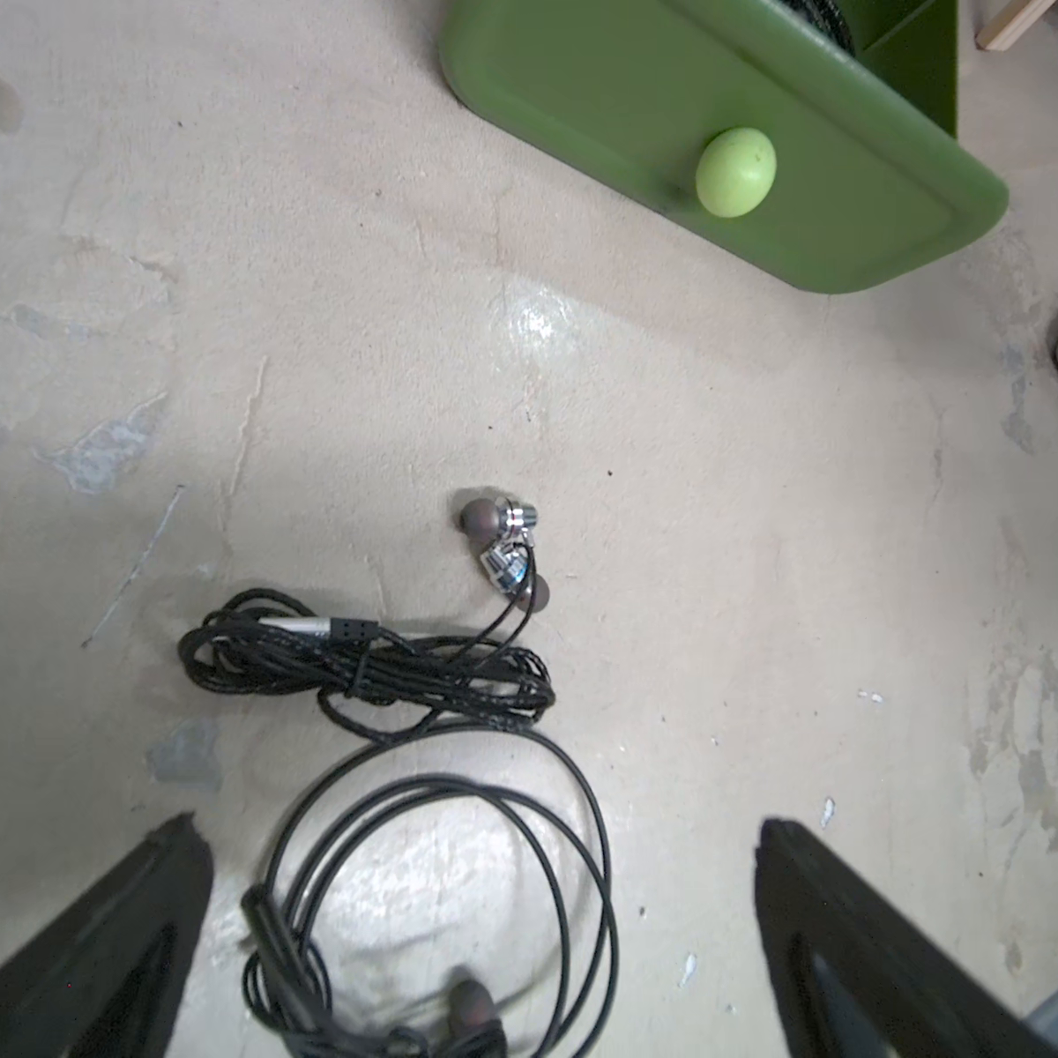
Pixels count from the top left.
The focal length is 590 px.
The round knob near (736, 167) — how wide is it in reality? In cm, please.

2.3 cm.

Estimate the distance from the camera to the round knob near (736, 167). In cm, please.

18.2 cm.

